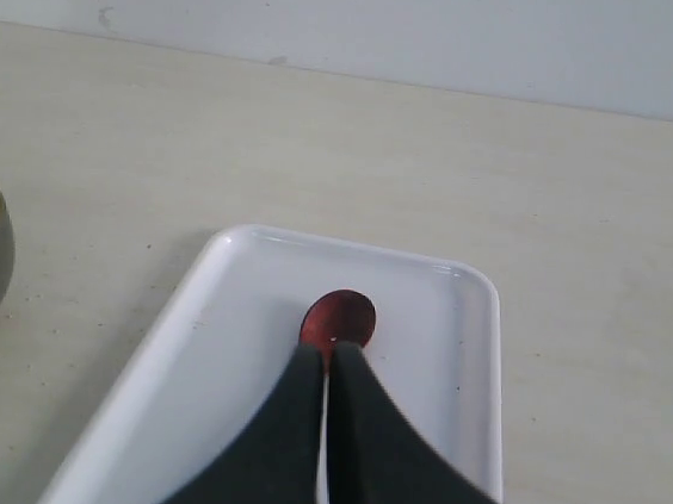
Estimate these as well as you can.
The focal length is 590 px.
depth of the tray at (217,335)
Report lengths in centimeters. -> Somewhere near 36.2 cm.
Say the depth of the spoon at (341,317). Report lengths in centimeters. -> It's roughly 36.6 cm from the lens.
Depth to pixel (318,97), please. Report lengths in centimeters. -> It's roughly 65.1 cm from the lens.
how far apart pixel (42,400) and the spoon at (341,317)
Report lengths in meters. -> Best guess: 0.171 m.
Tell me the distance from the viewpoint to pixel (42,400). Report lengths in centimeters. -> Estimated at 31.8 cm.
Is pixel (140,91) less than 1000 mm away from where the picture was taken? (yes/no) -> Yes.
